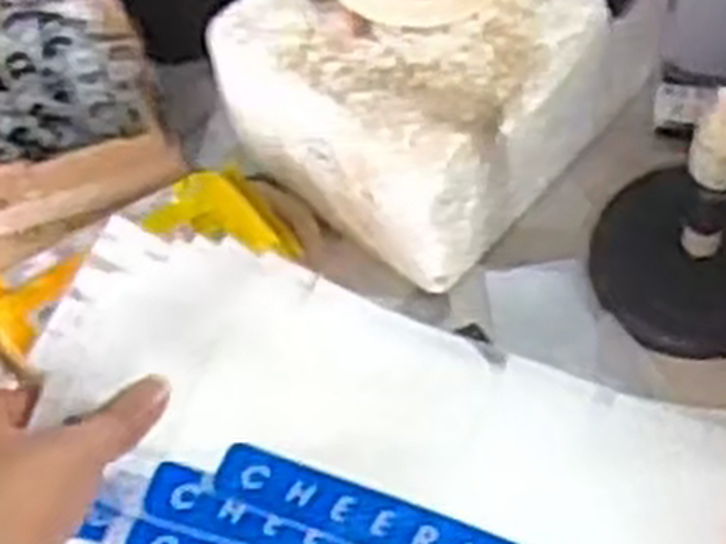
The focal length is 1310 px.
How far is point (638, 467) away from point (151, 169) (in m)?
0.29

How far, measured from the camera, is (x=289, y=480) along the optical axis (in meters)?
0.61

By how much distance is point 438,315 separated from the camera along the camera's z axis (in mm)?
666

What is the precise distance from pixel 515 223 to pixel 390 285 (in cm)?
7.3

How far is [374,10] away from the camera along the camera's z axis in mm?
608

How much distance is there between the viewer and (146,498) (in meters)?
0.61

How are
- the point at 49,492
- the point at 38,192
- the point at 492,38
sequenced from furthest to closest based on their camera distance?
the point at 38,192
the point at 492,38
the point at 49,492

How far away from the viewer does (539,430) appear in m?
0.62

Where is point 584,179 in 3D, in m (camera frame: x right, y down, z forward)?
(0.118, -0.050, 0.691)

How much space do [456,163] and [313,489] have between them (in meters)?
0.17

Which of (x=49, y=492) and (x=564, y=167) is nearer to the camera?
(x=49, y=492)

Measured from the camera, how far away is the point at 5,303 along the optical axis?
0.63 meters

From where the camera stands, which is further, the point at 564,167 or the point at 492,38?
the point at 564,167

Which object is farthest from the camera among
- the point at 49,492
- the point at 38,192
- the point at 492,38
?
the point at 38,192

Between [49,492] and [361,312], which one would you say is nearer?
[49,492]

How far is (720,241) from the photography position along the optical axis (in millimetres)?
639

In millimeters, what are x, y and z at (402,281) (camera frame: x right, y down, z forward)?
(21, 5, 675)

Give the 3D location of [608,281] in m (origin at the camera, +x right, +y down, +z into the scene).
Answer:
(0.125, 0.005, 0.654)

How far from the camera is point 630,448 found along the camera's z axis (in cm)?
60.9

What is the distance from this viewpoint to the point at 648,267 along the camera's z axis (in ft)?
2.11

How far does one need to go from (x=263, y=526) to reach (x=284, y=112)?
19.3 cm

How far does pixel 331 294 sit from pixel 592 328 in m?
0.13

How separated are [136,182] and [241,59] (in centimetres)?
9.9
